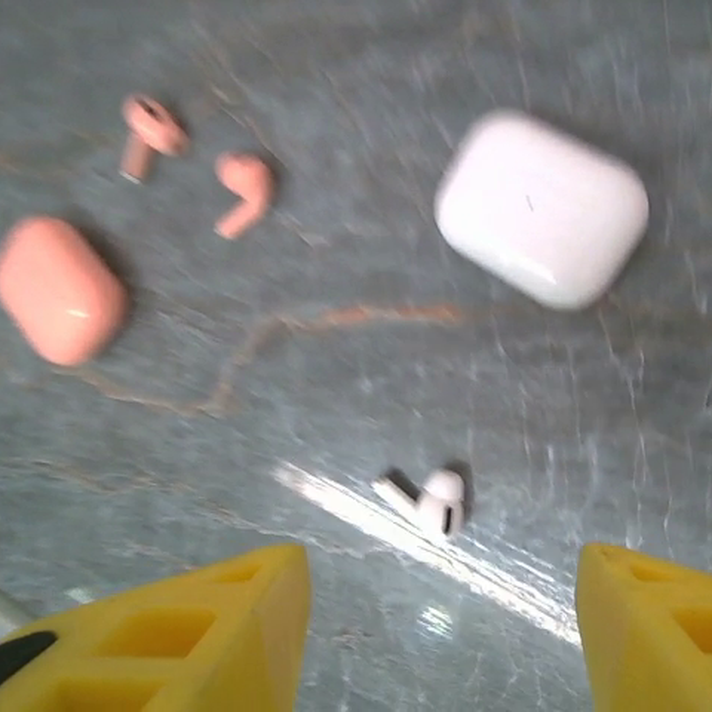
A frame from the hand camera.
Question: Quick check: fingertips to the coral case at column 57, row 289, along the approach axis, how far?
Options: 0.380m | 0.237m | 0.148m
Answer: 0.148m

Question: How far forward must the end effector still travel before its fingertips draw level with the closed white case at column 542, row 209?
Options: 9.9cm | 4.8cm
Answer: 9.9cm

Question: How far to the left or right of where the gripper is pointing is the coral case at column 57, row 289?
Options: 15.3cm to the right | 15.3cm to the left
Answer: 15.3cm to the left

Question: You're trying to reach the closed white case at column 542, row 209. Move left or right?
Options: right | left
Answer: right

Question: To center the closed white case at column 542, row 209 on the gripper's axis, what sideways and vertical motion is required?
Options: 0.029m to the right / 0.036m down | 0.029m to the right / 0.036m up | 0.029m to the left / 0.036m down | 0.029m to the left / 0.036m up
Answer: 0.029m to the right / 0.036m up

